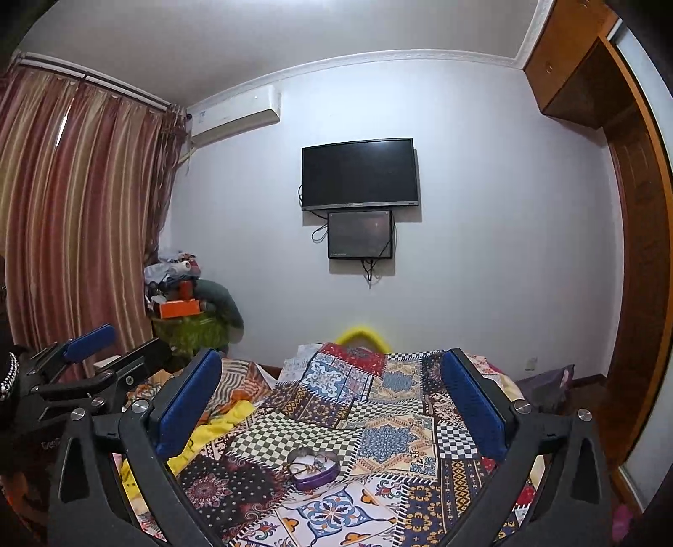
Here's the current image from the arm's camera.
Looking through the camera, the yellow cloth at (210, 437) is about 0.53 metres away.
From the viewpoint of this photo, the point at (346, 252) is 1.56 metres away.
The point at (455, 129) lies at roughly 1.35 metres from the camera.
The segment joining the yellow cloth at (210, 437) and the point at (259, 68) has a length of 2.37 metres.
